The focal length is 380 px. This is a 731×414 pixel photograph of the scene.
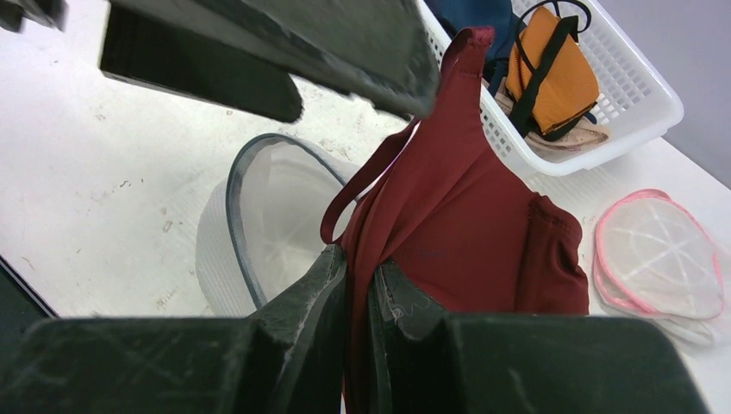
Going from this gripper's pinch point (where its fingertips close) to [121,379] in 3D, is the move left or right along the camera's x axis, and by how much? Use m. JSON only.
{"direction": "left", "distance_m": 0.017}

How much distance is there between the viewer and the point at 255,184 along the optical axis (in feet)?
0.88

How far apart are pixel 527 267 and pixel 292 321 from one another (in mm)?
113

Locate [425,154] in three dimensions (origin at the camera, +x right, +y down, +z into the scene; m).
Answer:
(0.021, -0.017, 0.124)

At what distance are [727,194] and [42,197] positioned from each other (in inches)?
34.27

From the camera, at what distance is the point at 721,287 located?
42.6 cm

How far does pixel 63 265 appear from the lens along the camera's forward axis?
0.32 metres

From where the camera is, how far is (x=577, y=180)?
1.633 feet

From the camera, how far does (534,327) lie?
0.03 metres

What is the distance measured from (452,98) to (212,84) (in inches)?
3.66

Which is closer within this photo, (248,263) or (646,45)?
(248,263)

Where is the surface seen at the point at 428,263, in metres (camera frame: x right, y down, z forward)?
(0.025, 0.021, 0.140)

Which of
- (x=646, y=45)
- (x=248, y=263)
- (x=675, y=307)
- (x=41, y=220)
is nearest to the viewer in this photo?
(x=248, y=263)

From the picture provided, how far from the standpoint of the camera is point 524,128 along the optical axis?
0.42m

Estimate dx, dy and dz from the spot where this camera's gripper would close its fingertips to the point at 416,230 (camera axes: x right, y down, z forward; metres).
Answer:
(0.023, -0.009, -0.012)

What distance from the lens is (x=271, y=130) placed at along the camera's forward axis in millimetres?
422

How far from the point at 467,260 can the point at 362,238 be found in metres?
0.05

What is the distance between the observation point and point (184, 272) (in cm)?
34.1

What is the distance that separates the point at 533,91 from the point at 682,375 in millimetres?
441

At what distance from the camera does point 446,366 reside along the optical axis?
33 mm

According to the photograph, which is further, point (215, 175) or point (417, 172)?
point (215, 175)

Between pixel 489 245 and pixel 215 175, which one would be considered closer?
pixel 489 245

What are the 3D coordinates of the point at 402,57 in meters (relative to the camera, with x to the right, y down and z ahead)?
(0.009, -0.032, 0.079)

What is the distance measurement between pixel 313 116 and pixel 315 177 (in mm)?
81

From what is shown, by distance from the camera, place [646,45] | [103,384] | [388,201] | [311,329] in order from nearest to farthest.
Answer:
[103,384]
[311,329]
[388,201]
[646,45]

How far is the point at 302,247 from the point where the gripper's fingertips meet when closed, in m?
0.23

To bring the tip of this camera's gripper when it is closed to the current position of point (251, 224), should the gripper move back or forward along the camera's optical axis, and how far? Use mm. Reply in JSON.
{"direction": "forward", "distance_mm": 113}
